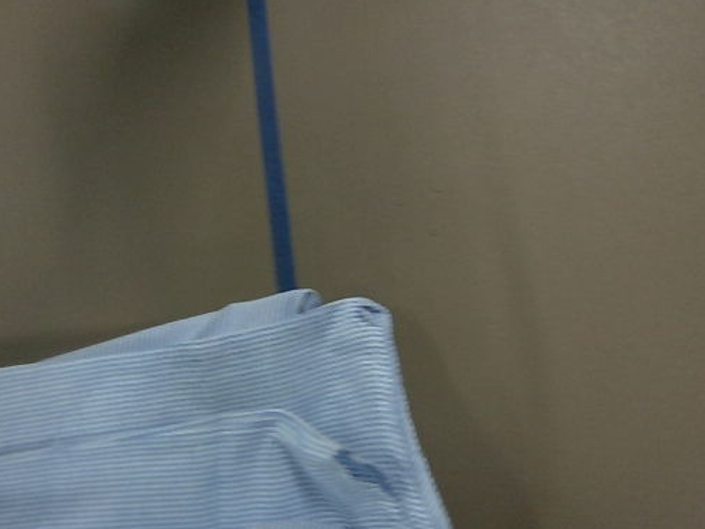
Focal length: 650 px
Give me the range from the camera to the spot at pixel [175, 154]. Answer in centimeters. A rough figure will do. 34 cm.
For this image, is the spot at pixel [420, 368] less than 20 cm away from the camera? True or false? False.
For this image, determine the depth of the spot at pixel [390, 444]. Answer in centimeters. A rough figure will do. 29 cm.
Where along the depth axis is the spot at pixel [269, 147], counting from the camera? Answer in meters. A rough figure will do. 0.33 m.
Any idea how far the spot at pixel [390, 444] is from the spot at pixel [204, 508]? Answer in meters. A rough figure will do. 0.09 m.
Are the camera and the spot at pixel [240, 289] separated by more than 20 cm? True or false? True.
